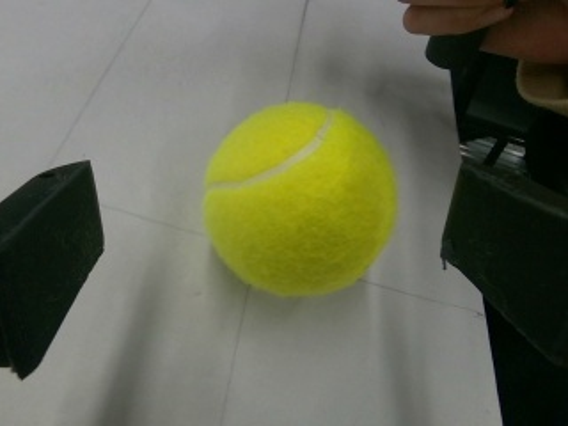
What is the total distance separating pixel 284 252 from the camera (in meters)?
0.113

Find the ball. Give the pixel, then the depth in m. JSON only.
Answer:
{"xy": [300, 196], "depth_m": 0.110}

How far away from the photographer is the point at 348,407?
142mm

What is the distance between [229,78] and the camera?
0.211 meters

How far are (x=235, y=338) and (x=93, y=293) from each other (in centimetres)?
5.4

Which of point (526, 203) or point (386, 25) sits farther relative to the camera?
point (386, 25)

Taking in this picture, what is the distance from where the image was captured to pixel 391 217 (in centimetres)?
12.7

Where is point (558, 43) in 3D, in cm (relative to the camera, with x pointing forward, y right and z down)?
(19.4, 12.9, -8.0)

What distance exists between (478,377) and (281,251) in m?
0.110

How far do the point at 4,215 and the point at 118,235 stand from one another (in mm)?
86

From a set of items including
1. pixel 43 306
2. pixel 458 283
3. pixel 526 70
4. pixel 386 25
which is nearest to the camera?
pixel 43 306

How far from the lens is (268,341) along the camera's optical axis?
5.69 inches

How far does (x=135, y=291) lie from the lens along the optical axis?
138 millimetres

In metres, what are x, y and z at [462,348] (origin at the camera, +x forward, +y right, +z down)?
(0.168, 0.074, 0.057)

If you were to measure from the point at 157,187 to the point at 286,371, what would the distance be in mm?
92

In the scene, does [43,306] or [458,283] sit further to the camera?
[458,283]

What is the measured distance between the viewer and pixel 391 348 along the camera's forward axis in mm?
159

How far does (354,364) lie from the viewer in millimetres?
151
